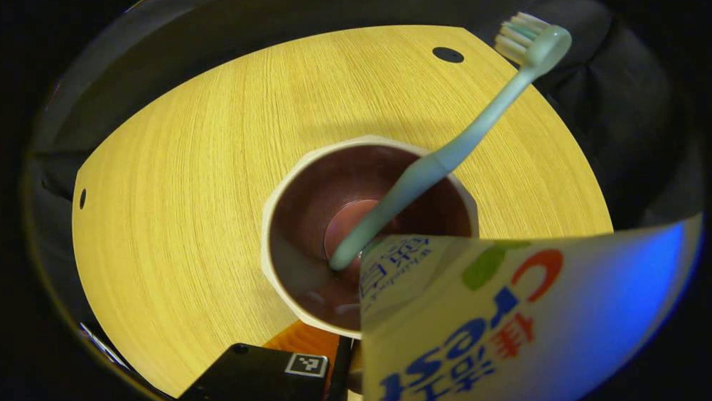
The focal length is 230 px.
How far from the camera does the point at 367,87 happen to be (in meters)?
0.215

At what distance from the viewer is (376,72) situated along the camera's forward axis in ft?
0.724

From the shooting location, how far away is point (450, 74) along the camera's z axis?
224 mm

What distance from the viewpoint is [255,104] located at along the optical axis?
210 millimetres

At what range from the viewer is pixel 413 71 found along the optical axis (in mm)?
223

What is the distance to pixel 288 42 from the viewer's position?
0.232 metres
